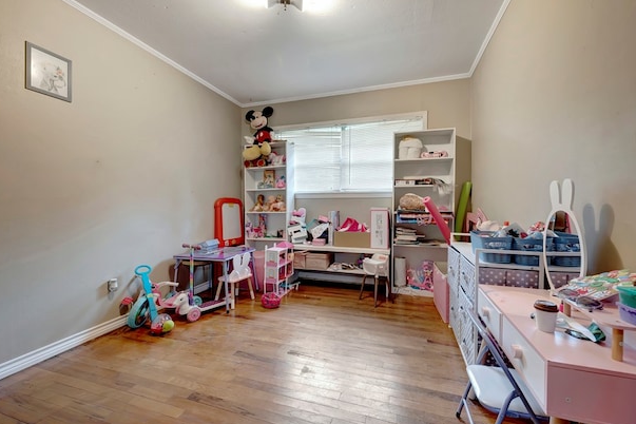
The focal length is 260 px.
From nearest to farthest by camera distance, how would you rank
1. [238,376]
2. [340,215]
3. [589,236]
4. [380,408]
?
[589,236]
[380,408]
[238,376]
[340,215]

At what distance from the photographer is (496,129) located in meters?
2.33

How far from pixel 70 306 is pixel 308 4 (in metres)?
3.06

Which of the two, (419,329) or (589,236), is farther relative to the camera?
(419,329)

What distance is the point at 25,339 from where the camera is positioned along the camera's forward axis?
1.82 meters

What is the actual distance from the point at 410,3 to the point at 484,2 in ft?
1.88

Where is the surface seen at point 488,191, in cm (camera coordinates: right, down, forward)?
(166, -20, 253)

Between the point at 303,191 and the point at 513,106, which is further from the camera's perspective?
the point at 303,191

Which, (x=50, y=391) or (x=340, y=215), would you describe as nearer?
(x=50, y=391)

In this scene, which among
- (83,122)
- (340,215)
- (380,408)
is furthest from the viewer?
(340,215)

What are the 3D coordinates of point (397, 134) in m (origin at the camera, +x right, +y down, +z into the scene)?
(1.00, -0.99, 3.29)

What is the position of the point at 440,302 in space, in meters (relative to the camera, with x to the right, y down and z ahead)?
(1.25, 0.92, 2.67)

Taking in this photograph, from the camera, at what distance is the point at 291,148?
3730 millimetres

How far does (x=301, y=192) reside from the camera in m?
3.85

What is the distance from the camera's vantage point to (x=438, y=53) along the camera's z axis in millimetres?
2704

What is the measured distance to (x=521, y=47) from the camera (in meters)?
1.81

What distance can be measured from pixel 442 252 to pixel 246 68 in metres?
3.28

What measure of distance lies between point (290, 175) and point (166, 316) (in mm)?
2248

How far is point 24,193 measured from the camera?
1.79 metres

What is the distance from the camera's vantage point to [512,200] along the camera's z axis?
200 centimetres

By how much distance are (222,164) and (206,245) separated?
4.24 ft

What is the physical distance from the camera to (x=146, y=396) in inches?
61.7

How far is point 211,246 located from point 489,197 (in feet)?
9.99
